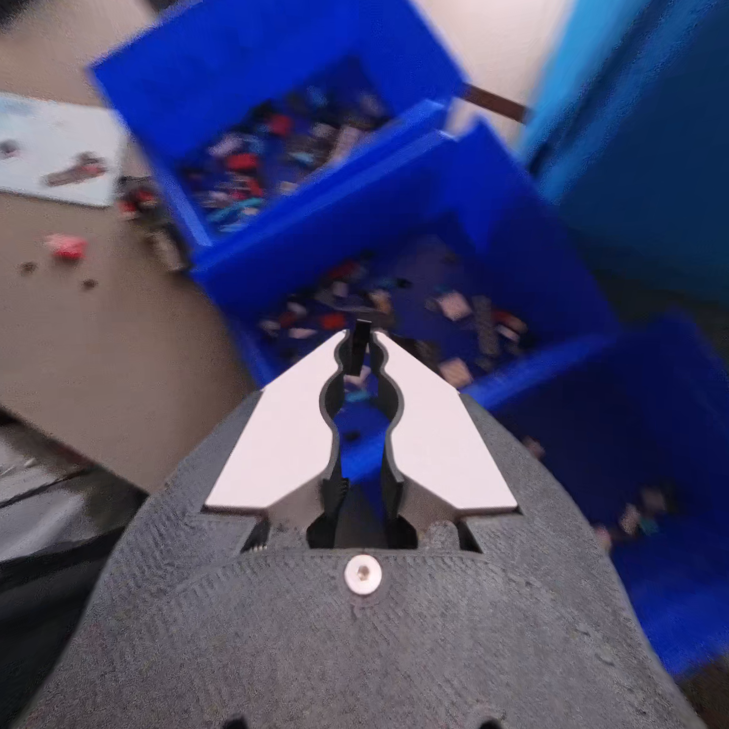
Q: Find the depth of the point at (x=33, y=588). I need it in cm. Round it. Digits only.
A: 29
Q: Identify the one closer to the camera: the point at (x=719, y=611) or the point at (x=267, y=393).
A: point at (x=267, y=393)
Q: Any idea how far the point at (x=36, y=339) is from the point at (x=267, y=393)? I need it in cm. Round it. Digits only.
A: 47
Q: Please estimate how far the point at (x=719, y=611) lies from the point at (x=33, y=588). I need it in cm. Round it. Digits only.
A: 58
Q: Does the camera see the point at (x=363, y=475) from a shorter distance than the point at (x=82, y=191)?
A: yep
Q: Tell me if the point at (x=373, y=659) is nearer to the camera than 6 cm.
A: yep
